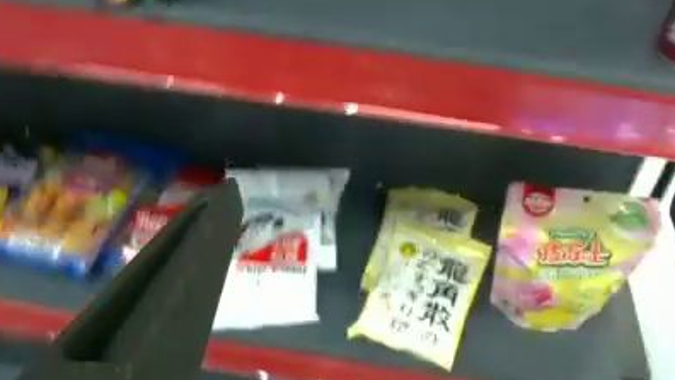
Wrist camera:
Q: Compute the norm of the vector from the surface at (265,292) to the surface at (663,53). Report lengths in cm. Just the number.
A: 51.9
Q: Compute the norm of the vector from the surface at (363,334) to the surface at (575,150). Report lengths in cm. Just the number.
A: 37.9
Q: Compute the norm of the vector from the surface at (544,210) to the surface at (285,232). Report lengths in cm. Just the number.
A: 33.4
Q: How far back from the lens is the surface at (663,53)? Report lengths in cm. Just the number.
A: 34.8
Q: the depth at the surface at (285,232)? Report lengths in cm. Just the number.
A: 74.4
Q: 40 cm — is the surface at (575,150) closer than that to the camera? Answer yes or no.
A: No.
Q: how about the surface at (265,292), is it farther than 30 cm from the camera
Answer yes or no.
A: Yes.
